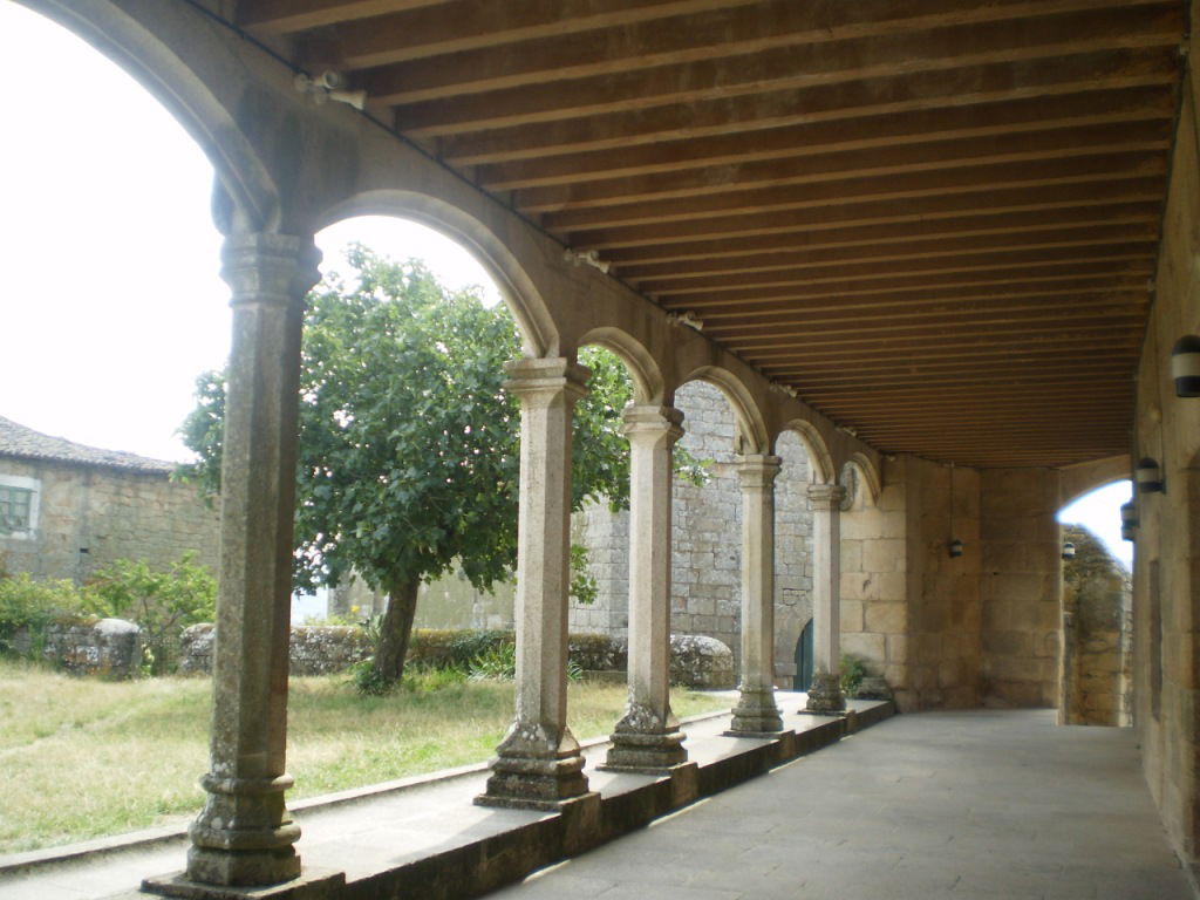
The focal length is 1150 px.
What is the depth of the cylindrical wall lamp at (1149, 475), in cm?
605.9
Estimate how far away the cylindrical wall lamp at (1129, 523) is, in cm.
875.0
